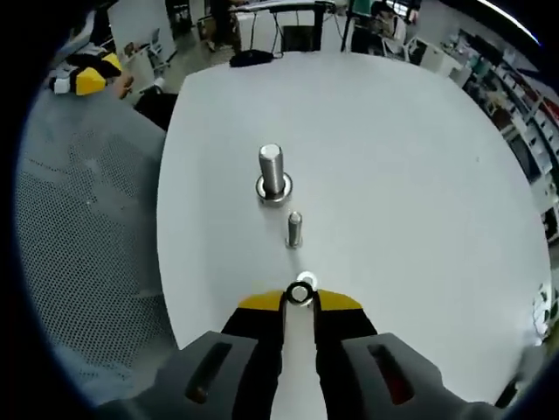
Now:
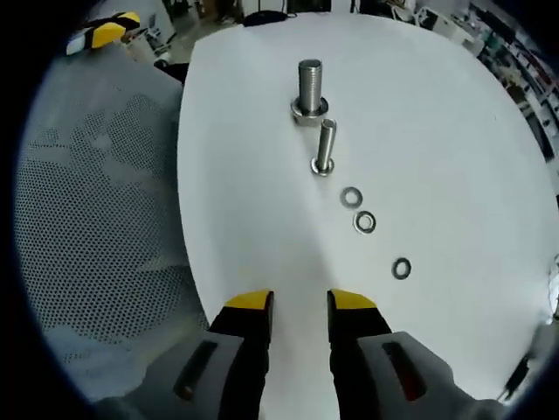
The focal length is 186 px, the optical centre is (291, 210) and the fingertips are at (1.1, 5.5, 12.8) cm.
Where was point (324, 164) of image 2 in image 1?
[295, 242]
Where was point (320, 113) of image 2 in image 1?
[284, 195]
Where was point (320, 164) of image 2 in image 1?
[291, 241]
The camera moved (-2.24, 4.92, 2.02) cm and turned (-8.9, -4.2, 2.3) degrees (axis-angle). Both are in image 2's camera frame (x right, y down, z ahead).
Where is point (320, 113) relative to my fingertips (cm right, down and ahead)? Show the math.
In image 1: (284, 195)
Lens distortion: too large to triangulate
Depth ≈ 15.7 cm
Right of the camera ≈ 2.7 cm
Down from the camera ≈ -9.1 cm
From the fingertips = (right, down, depth) - fingertips = (2.7, -9.1, 15.7) - (1.1, 5.5, 12.8) = (1.6, -14.6, 2.9) cm
Would closing now pinch that exact spot? no
